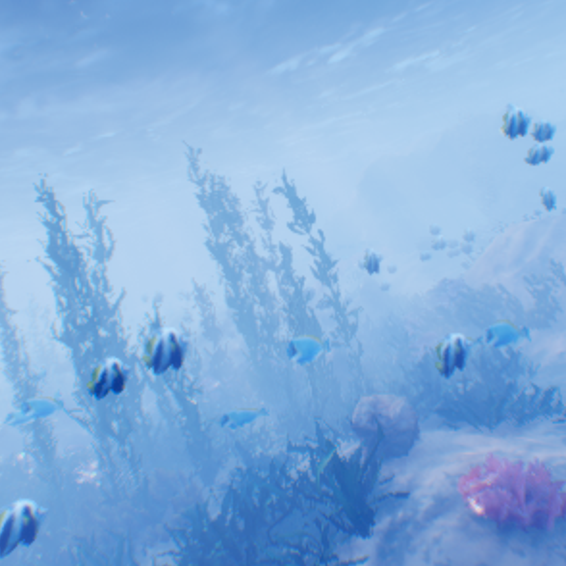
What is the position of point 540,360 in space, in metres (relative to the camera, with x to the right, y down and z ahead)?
(7.23, 2.07, 17.17)

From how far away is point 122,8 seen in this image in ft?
52.3

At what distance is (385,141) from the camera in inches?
2837

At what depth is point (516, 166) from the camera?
39668mm

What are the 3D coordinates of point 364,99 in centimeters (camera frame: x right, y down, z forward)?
(556, -1246, 3965)

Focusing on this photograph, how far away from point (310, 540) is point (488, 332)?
4.58 m

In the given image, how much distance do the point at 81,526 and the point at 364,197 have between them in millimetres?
35615

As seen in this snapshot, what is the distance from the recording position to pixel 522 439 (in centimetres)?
1143

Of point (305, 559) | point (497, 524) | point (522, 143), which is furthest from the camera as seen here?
point (522, 143)

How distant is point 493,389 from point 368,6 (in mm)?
14711

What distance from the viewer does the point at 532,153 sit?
37.5 feet

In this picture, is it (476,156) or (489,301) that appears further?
(476,156)

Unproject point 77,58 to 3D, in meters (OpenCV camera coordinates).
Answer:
(-6.27, -7.02, 18.69)

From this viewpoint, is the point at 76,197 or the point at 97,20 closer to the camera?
the point at 97,20

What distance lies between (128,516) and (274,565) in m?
6.38

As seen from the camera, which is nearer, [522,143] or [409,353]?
[409,353]

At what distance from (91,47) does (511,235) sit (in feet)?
52.1

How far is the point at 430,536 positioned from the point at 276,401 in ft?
35.4

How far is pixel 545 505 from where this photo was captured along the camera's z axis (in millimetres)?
8448

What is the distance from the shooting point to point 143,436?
1812cm

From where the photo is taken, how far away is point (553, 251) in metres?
21.0

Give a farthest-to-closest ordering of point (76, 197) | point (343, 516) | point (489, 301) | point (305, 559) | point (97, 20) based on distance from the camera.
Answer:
1. point (76, 197)
2. point (489, 301)
3. point (97, 20)
4. point (343, 516)
5. point (305, 559)

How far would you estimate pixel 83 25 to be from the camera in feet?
53.9
